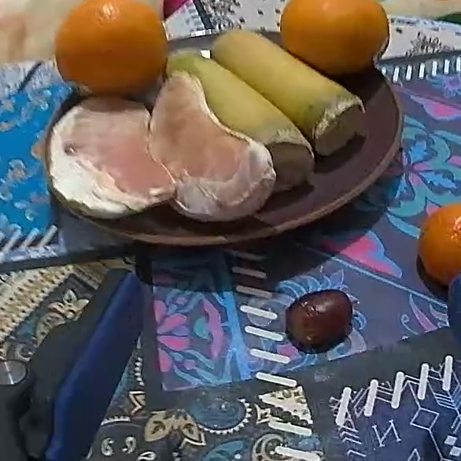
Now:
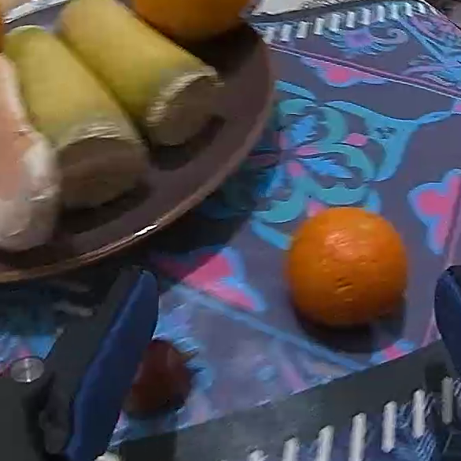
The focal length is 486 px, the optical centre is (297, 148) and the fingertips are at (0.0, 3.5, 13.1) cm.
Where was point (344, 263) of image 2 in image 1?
out of view
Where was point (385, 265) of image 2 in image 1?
out of view
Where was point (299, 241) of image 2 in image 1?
[433, 223]
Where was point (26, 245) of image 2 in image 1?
[238, 215]
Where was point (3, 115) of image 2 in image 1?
[199, 118]
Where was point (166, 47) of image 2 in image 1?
[321, 79]
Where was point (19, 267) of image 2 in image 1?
[220, 234]
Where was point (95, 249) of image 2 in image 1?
[285, 222]
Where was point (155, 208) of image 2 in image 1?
[319, 199]
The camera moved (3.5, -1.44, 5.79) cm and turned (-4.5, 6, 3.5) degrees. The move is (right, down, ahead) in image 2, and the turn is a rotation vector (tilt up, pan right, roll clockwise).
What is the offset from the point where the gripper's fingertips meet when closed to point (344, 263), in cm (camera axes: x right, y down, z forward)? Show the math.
Match in image 1: out of view, so can't triangulate
Estimated depth ≈ 12.8 cm
Right of the camera = (x - centre x) × depth / focal length = (344 - 297) × 12.8 / 486 = 1.2 cm
Down from the camera = (y - centre y) × depth / focal length = (263 - 148) × 12.8 / 486 = 3.0 cm
Offset = (right, down, depth) - fingertips = (1.2, 3.0, 12.8) - (0.0, 3.5, 13.1) = (1.2, -0.5, -0.3) cm
Between the fingers? yes
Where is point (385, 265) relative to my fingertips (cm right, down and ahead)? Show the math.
Match in image 1: out of view, so can't triangulate
Estimated depth ≈ 13.0 cm
Right of the camera = (x - centre x) × depth / focal length = (385 - 297) × 13.0 / 486 = 2.4 cm
Down from the camera = (y - centre y) × depth / focal length = (265 - 148) × 13.0 / 486 = 3.1 cm
Offset = (right, down, depth) - fingertips = (2.4, 3.1, 13.0) - (0.0, 3.5, 13.1) = (2.4, -0.4, -0.1) cm
Between the fingers? maybe
